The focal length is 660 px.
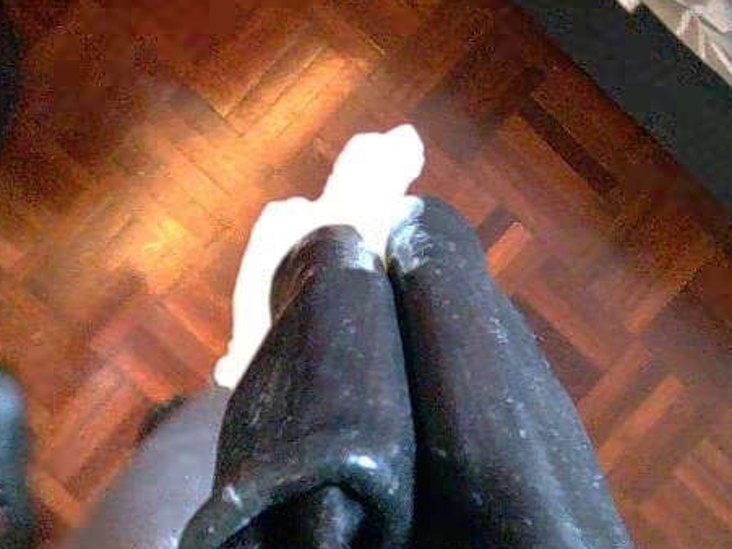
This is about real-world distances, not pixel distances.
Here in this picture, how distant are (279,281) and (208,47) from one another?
612 mm

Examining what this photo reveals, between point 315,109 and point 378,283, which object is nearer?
point 378,283

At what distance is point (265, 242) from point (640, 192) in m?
0.649

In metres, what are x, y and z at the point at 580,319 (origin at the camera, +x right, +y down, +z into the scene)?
(0.225, 0.047, 0.683)

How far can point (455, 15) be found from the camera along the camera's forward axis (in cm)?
64.2

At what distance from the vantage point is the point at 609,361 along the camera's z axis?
2.262ft

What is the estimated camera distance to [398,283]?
75 mm

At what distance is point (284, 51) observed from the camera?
0.635 m

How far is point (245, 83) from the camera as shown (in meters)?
0.635

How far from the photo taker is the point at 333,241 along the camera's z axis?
0.077 meters

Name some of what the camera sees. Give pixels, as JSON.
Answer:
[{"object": "white scrap", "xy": [377, 177]}]

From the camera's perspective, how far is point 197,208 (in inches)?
25.31

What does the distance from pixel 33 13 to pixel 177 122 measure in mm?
167

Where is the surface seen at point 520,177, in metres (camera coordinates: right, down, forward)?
(0.156, -0.098, 0.661)

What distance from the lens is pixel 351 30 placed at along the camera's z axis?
25.07 inches

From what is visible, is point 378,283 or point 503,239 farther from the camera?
point 503,239
